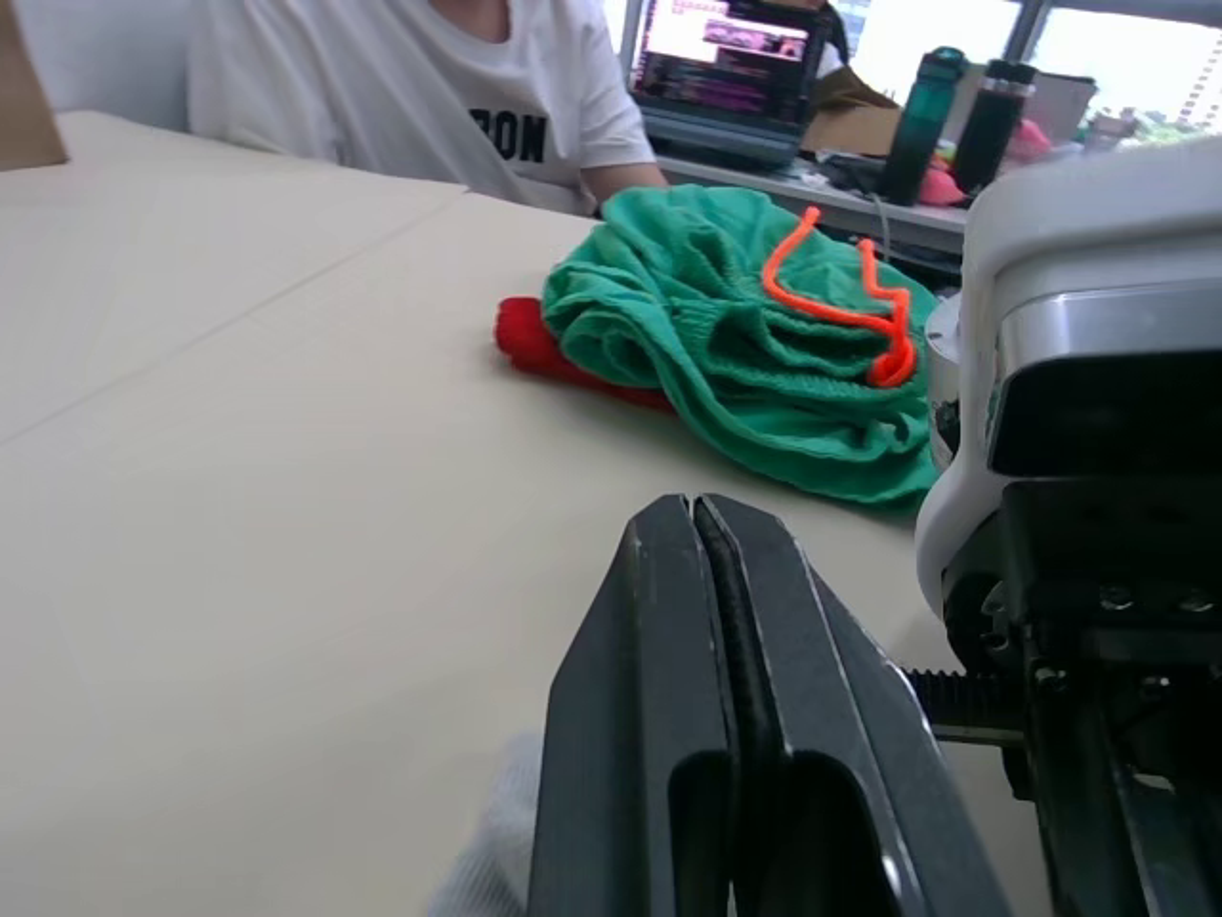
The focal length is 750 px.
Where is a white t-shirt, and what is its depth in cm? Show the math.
Position in the image: (363, 85)
Endpoints: (189, 106), (634, 106)
Size in pixels = 634 − 189 = 445 px
True size ≈ 48.6 cm
Depth = focal length × true size ÷ size in pixels = 750 × 48.6 ÷ 445 = 81.9 cm
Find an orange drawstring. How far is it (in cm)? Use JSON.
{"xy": [892, 367], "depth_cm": 31.6}
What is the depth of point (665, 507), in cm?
8.6
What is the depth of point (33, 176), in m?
0.528
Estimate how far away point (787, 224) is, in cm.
42.1
